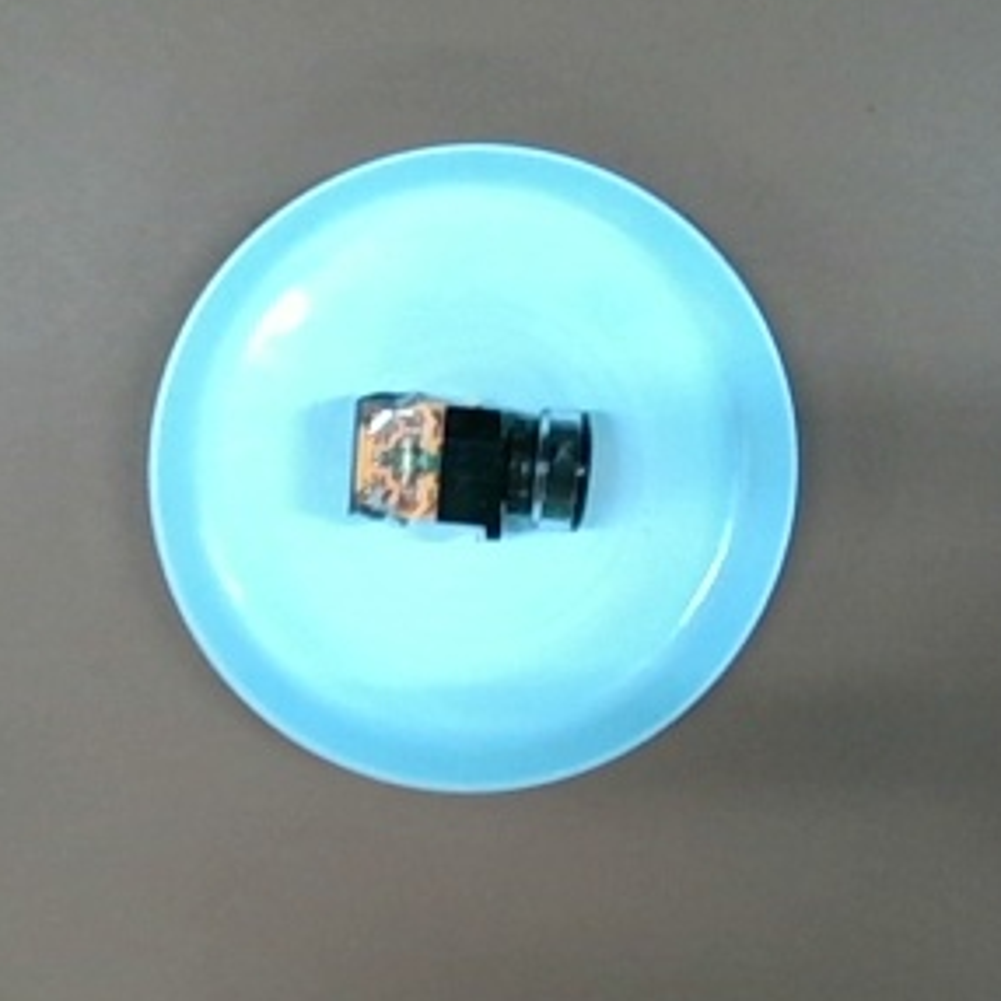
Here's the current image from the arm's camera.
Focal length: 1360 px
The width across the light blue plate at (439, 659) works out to 186 mm.
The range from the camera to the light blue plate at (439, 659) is 416 mm.
